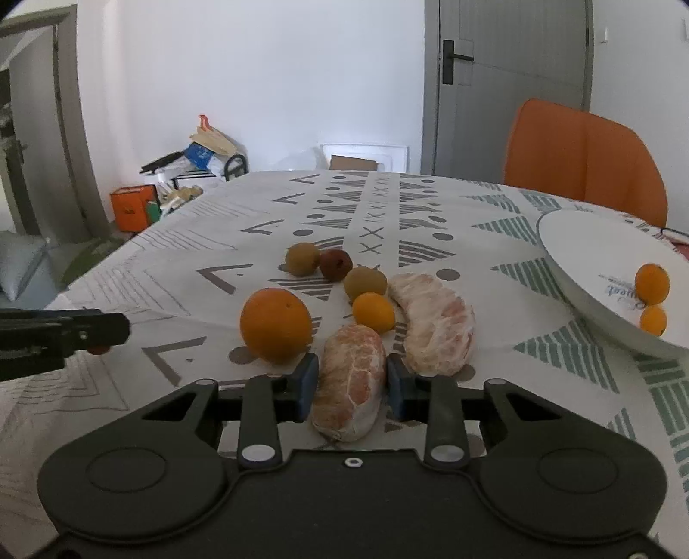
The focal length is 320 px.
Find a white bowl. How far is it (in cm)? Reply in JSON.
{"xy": [573, 240], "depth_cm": 25.7}
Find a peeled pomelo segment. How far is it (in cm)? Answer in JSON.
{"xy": [351, 387], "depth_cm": 12.2}
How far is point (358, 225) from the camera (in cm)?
30.4
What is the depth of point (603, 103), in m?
1.019
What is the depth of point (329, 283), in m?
0.243
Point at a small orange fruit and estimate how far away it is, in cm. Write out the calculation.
Pixel: (373, 313)
Edge pixels: (353, 301), (396, 322)
Span in pixels = √((396 - 353)² + (322 - 301)²) = 48 px
Physical span ≈ 2.9 cm
Distance = focal length × physical span / span in pixels = 320 × 2.9 / 48 = 19.3 cm
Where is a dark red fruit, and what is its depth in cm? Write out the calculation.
Pixel: (334, 265)
Edge pixels: (320, 271), (349, 256)
Span in pixels = √((349 - 320)² + (271 - 256)²) = 33 px
Physical span ≈ 2.4 cm
Distance = focal length × physical span / span in pixels = 320 × 2.4 / 33 = 23.3 cm
